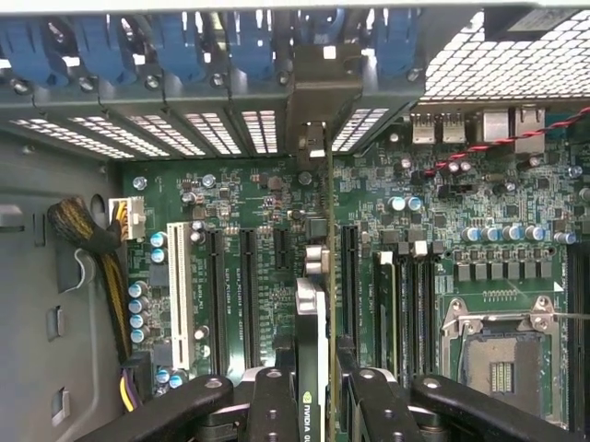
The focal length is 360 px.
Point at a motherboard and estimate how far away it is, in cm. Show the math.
Location: (452, 258)
Endpoints: (128, 246), (568, 280)
Apparent span = √((568 − 128)² + (280 − 246)²) = 441 px
Physical span ≈ 27.6 cm
Depth = focal length × physical span / apparent span = 360 × 27.6 / 441 = 22.5 cm
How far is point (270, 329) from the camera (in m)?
0.224
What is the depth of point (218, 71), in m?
0.110
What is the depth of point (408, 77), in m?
0.114
